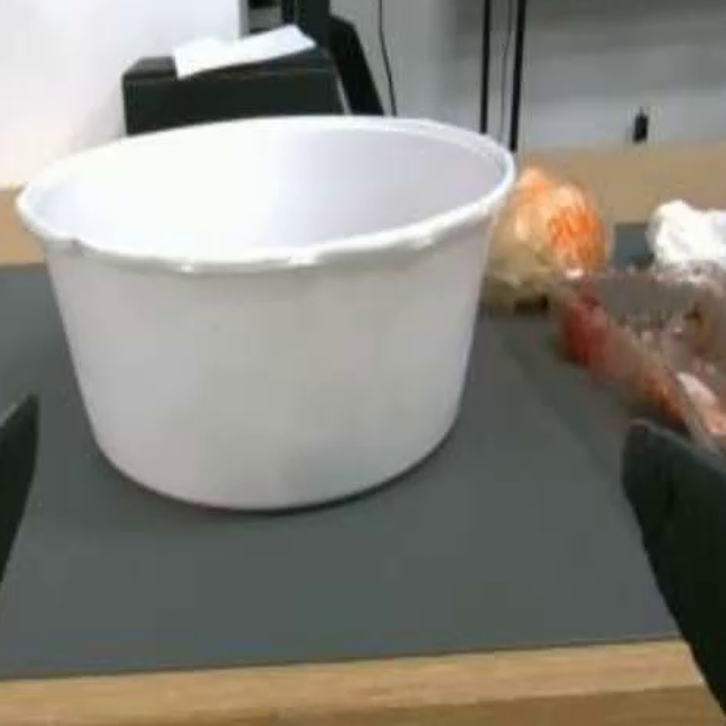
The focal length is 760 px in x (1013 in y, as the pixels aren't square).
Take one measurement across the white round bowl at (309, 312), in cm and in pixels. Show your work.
True size ≈ 17.3 cm
Edges: (61, 312), (474, 312)
Apparent size = 474 - 61 = 413 px
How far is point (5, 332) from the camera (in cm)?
49.5
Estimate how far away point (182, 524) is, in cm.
32.5
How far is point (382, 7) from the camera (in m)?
2.76
